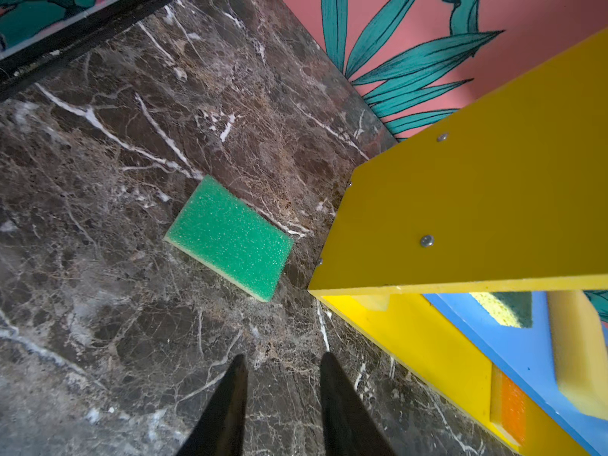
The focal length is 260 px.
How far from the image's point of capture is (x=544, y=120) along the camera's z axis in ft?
0.666

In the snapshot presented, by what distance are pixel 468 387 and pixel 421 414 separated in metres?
0.116

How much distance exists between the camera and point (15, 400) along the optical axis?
0.499ft

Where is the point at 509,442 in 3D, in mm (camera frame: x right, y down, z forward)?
(341, 336, 474)

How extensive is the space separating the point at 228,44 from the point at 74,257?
0.286 metres

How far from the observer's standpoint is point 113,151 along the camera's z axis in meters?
0.213

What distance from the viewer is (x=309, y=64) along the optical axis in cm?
40.1

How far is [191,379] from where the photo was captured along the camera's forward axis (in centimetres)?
21.6

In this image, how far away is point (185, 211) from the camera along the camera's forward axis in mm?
221

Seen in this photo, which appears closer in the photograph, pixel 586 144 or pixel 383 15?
pixel 586 144

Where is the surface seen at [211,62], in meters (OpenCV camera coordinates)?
(-0.111, -0.185, 0.293)

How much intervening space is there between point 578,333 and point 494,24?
1.226 feet

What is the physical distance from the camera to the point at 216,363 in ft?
0.758

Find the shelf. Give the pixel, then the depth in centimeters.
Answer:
(496, 178), 20.4 centimeters

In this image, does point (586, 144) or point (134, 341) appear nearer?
point (586, 144)

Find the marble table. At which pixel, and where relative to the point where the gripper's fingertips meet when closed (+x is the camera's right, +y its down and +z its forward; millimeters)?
(82, 276), offset (-161, -13, 89)

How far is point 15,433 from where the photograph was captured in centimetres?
15.0

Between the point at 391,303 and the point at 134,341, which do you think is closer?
the point at 134,341

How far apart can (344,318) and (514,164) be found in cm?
22.1
